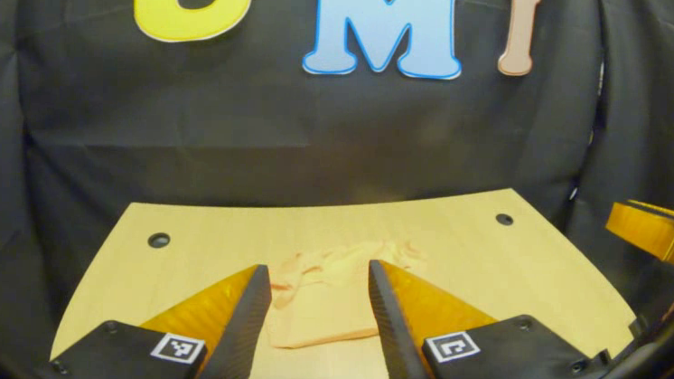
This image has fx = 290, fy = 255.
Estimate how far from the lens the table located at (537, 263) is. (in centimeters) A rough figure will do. 58 centimeters.
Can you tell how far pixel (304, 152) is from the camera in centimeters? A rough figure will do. 68 centimeters.
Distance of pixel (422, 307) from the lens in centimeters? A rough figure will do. 11 centimeters.
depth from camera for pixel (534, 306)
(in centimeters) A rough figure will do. 47 centimeters.
